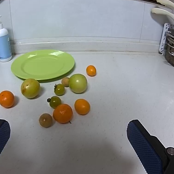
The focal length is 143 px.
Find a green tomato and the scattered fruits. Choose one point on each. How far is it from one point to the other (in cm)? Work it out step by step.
Green tomato: pixel (78, 83), depth ≈ 34.9 cm
Scattered fruits: pixel (62, 113), depth ≈ 27.3 cm
Offset across the image ≈ 6.6 cm
Depth offset = 34.9 - 27.3 = 7.6 cm
Distance = √(offset across the image² + depth offset²) = √(6.6² + 7.6²) = 10.1 cm
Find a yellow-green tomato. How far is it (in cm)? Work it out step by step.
Pixel: (30, 88)
Edges: (23, 95), (38, 81)
Size in pixels = √((38 - 23)² + (95 - 81)²) = 21 px
Physical size ≈ 5.0 cm
Depth = focal length · physical size / size in pixels = 143 · 5.0 / 21 = 34.0 cm
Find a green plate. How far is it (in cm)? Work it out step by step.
Pixel: (42, 64)
Edges: (10, 69), (75, 62)
Size in pixels = √((75 - 10)² + (69 - 62)²) = 65 px
Physical size ≈ 21.7 cm
Depth = focal length · physical size / size in pixels = 143 · 21.7 / 65 = 47.7 cm
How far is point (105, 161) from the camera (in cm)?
21.0
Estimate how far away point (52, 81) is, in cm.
42.0
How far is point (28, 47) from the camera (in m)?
0.590
